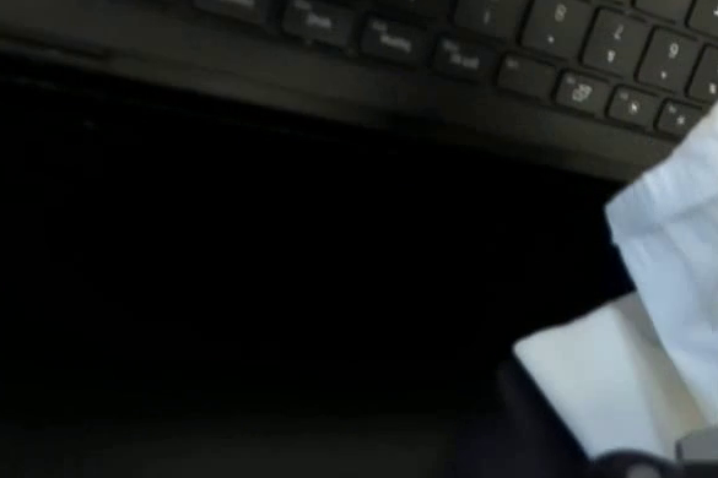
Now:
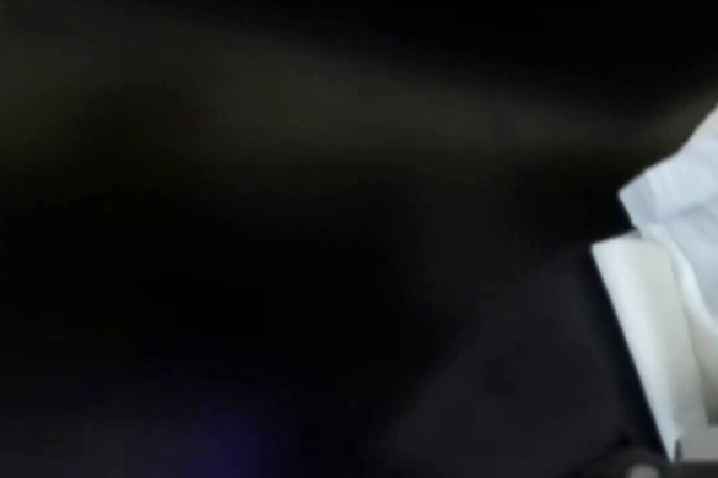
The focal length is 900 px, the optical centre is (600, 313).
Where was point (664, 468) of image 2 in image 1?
on the gripper
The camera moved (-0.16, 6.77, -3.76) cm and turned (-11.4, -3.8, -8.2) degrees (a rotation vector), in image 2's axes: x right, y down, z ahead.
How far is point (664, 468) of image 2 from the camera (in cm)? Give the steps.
Same point in image 1: it moves with the camera, so can't triangulate
Estimated depth ~ 12.2 cm
